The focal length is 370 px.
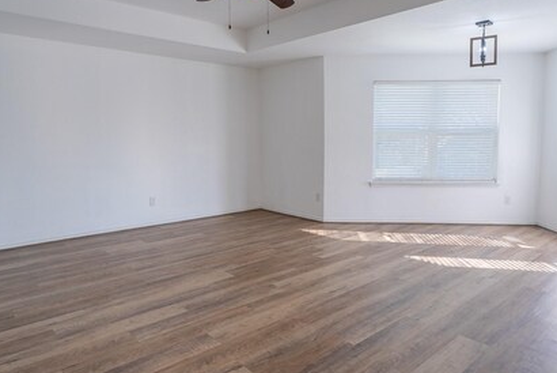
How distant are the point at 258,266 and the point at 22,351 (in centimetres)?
198

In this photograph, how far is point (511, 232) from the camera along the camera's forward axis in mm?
4947

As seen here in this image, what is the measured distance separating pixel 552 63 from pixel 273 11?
3.81 metres

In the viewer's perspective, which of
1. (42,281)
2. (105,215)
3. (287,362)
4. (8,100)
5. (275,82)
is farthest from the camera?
(275,82)

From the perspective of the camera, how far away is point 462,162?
534 centimetres

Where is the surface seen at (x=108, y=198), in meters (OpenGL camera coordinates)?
(-2.31, -0.14, -5.19)

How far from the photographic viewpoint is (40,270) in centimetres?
381

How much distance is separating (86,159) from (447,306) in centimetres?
451

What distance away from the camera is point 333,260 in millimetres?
3946

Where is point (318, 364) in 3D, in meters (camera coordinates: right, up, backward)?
(0.23, -1.01, -2.22)

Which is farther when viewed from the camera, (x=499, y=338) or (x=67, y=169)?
(x=67, y=169)

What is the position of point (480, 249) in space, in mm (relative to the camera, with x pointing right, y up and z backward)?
(2282, -702, -4207)

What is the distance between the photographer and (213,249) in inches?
174

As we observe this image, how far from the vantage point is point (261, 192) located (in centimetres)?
681

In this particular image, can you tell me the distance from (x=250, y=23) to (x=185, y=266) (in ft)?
10.6

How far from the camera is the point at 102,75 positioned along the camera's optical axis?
16.3ft

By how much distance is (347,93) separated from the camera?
5.45 m

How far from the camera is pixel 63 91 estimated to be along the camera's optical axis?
15.4 feet

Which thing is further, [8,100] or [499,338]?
[8,100]

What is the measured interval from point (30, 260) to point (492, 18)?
537 centimetres

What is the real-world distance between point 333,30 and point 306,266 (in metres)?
2.59

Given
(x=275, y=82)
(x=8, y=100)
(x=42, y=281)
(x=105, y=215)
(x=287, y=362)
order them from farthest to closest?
(x=275, y=82) > (x=105, y=215) > (x=8, y=100) > (x=42, y=281) > (x=287, y=362)
